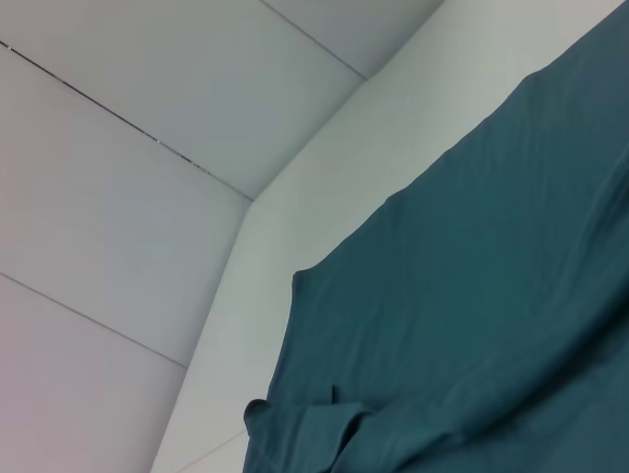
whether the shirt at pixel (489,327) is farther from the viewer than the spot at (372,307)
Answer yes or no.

no

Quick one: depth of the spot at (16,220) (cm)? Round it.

Around 105 cm.

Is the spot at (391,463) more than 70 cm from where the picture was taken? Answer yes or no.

no

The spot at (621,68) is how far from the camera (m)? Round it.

I'd estimate 0.48 m.

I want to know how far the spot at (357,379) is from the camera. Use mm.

Approximately 572 mm.

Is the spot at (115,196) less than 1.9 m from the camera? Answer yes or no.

yes

